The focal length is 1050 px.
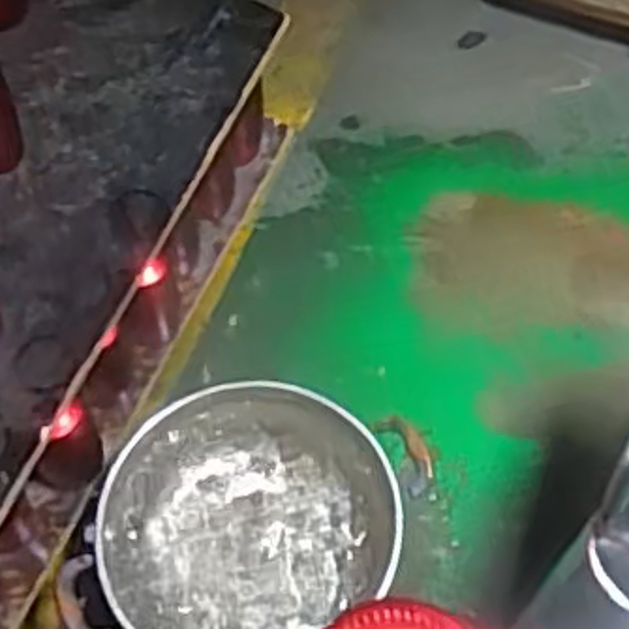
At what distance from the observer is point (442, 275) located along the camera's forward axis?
5.084 feet

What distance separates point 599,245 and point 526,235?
124 mm

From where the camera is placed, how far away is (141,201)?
1.216 metres

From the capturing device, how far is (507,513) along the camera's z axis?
1.444m

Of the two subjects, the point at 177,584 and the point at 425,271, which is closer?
the point at 177,584

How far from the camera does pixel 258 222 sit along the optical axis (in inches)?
61.72

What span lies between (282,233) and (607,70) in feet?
1.987

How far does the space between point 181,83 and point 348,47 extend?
512 millimetres

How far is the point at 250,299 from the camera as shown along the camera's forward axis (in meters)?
1.562

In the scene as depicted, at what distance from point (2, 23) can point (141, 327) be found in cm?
42.6

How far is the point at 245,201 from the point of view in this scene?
144.3 cm

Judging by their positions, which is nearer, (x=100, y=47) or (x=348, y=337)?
(x=100, y=47)

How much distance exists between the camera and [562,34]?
1688 millimetres

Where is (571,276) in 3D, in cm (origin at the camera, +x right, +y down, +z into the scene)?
(38.0, -5.5, 153.1)

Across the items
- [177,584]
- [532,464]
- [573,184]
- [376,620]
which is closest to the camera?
[376,620]

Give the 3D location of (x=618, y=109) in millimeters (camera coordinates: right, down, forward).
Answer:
(507, -341, 1709)

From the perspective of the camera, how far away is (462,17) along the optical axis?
1732 millimetres

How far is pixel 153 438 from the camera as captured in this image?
4.053 ft

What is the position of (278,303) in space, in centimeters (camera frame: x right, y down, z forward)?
(-5.2, -1.7, 155.7)

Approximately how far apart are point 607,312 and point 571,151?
0.296 metres

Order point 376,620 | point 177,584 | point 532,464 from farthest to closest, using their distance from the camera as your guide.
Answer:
1. point 532,464
2. point 177,584
3. point 376,620

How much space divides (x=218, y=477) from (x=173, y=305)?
250 mm

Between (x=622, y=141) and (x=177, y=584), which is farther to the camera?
(x=622, y=141)
